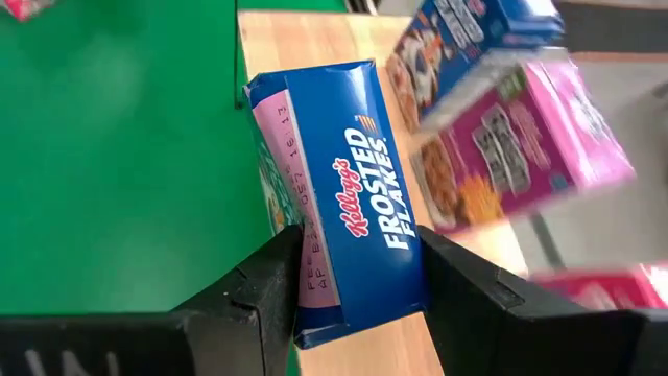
- Measure the surface at x=611, y=284 to the surface at x=618, y=271, straight line.
- about 0.7 cm
- Measure the surface at x=547, y=253 to the surface at x=190, y=119, straight line.
- about 154.1 cm
- Measure the surface at x=240, y=147 to the surface at x=481, y=50, straight line.
- about 28.5 cm
- Is the surface at x=240, y=147 or the surface at x=611, y=284 the nearer one?
- the surface at x=611, y=284
- What is the distance between the camera and the surface at x=190, y=119?
- about 40.1 cm
- Camera-to-surface at x=618, y=271 range?
- about 15.5 cm
- Which one is deeper in the image, the surface at x=481, y=50 or the surface at x=547, y=253?
- the surface at x=547, y=253
